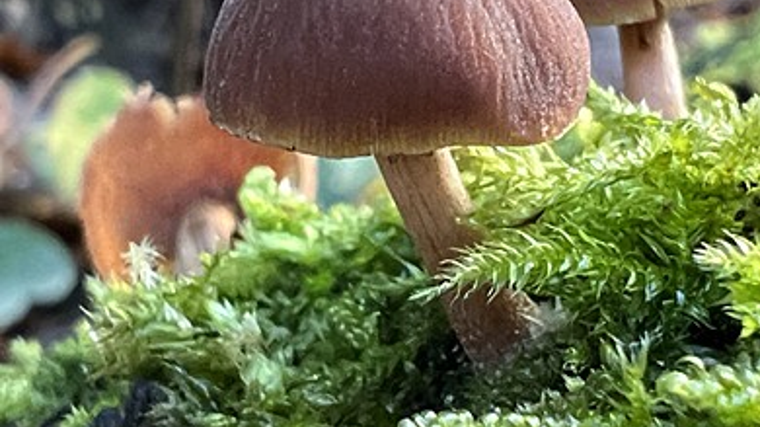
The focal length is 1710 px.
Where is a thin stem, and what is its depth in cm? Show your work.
Position in the image: (445, 240)
Edge pixels: (406, 155), (507, 357)
Apparent size = sqrt((507 - 406)^2 + (357 - 155)^2) = 226 px
Real size: about 2.1 cm
Depth = focal length * real size / apparent size = 1710 * 2.1 / 226 = 15.9 cm
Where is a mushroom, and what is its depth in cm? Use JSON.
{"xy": [400, 63], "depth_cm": 14.4}
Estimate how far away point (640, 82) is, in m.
0.196
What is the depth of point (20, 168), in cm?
29.8
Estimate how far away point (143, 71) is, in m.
0.371
